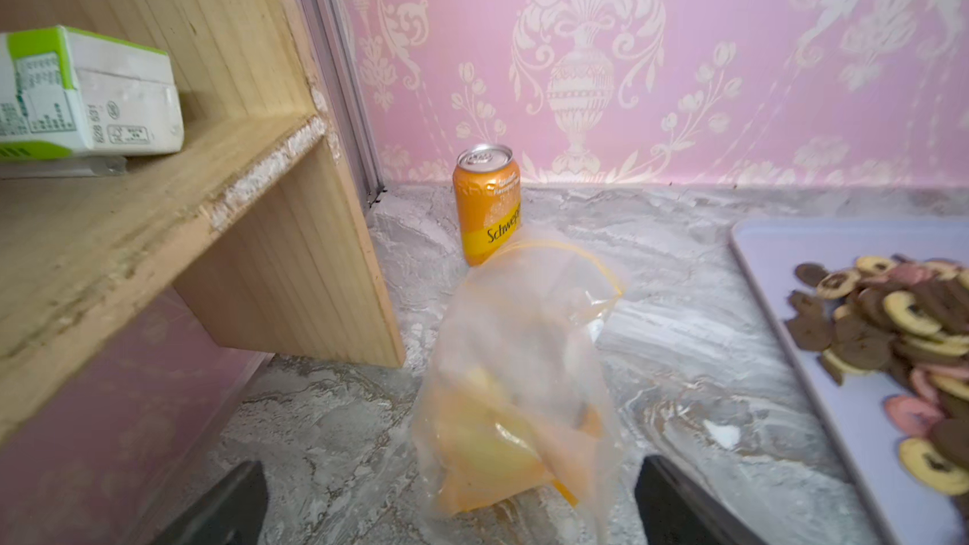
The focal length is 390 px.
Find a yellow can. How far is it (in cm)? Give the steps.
Pixel: (486, 171)
Opposite edges: (457, 207), (520, 198)
Span in pixels = sqrt((520 - 457)^2 + (207 - 198)^2) = 64 px
Physical span: about 6.0 cm
Depth = focal length * physical span / span in pixels = 390 * 6.0 / 64 = 36.6 cm
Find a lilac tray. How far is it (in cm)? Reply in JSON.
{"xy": [841, 243], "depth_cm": 37.4}
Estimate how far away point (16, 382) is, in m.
0.097
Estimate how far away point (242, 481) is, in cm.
8.6
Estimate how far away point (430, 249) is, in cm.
46.2
